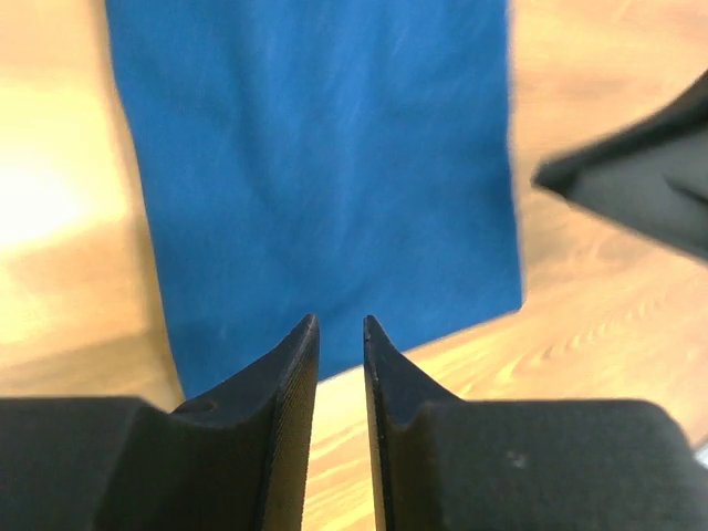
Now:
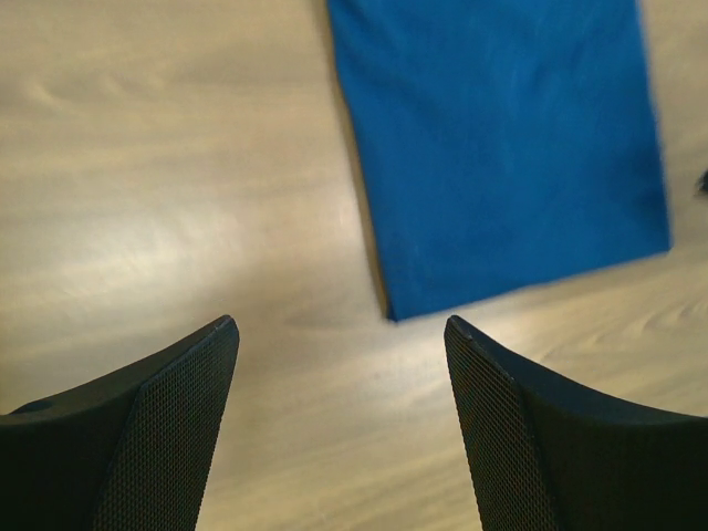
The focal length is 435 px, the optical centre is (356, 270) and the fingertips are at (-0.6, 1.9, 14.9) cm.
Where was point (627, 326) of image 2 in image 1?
[498, 373]
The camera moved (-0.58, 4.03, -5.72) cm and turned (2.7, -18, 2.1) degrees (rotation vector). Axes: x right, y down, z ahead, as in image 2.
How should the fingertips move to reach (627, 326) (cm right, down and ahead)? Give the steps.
Same point in image 1: (498, 373)
Lens distortion: small
Corrected for the turn = (498, 373) rotated by (-2.7, 18, -2.1) degrees = (682, 407)
Disparity in y = 407 - 326 = 81 px
Pixels from centre = 407 - 270 = 137 px
Depth = (focal length * move down - pixels from centre * move ahead) / disparity = (435 * 4.03 - 137 * (-5.72)) / 81 = (1753.05 - (-783.64)) / 81 = 2536.69 / 81 = 31.3 cm
Right of the camera ~ 19.8 cm
Down from the camera ~ 4.1 cm
Offset = (right, down, depth) - fingertips = (19.8, 4.1, 31.3) - (-0.6, 1.9, 14.9) = (20.4, 2.2, 16.4) cm
Between the fingers? no
